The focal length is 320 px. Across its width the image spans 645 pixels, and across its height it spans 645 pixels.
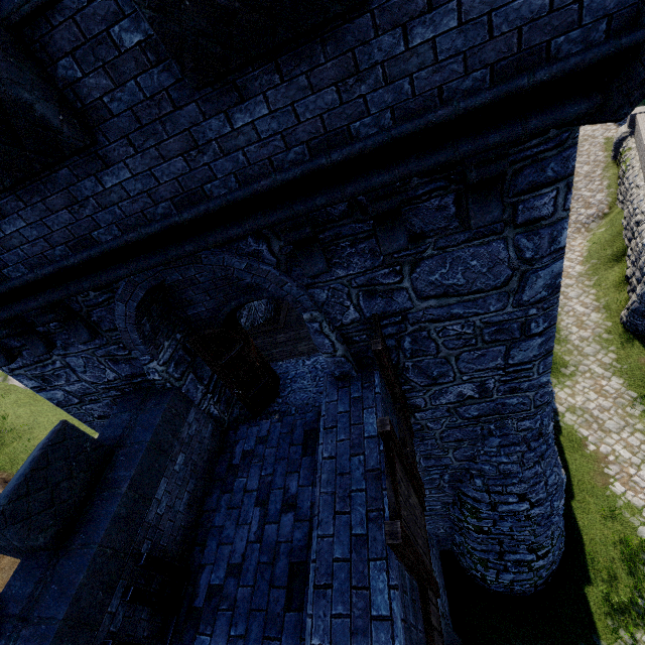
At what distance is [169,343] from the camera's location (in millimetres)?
5965

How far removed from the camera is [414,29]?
90.4 inches

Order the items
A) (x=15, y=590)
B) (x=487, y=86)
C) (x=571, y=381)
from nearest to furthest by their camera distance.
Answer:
(x=487, y=86) < (x=15, y=590) < (x=571, y=381)

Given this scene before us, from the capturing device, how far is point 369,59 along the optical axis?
95.3 inches

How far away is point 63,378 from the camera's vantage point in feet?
20.3

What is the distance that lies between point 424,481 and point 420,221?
23.3 feet

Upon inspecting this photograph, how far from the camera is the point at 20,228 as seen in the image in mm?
3545

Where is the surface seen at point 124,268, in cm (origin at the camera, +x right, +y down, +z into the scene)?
(-241, -66, 392)

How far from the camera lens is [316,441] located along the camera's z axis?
19.5 ft

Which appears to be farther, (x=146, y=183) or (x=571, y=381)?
(x=571, y=381)

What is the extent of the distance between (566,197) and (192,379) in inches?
253

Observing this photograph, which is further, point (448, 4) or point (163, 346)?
point (163, 346)

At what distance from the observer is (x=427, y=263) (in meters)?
4.07

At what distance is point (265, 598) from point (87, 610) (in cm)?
213

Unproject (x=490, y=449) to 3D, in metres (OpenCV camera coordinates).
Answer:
(3.57, 2.71, 6.87)

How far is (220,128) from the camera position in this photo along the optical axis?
110 inches

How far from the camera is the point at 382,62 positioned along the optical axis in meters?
2.43

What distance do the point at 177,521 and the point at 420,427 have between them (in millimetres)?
4710

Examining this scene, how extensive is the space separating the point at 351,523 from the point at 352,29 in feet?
15.5

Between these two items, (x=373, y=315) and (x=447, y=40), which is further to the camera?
(x=373, y=315)

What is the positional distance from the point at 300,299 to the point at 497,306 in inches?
107

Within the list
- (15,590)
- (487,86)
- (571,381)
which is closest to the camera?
(487,86)

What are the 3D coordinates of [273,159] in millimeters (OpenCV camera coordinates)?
(-443, -1476, 2924)
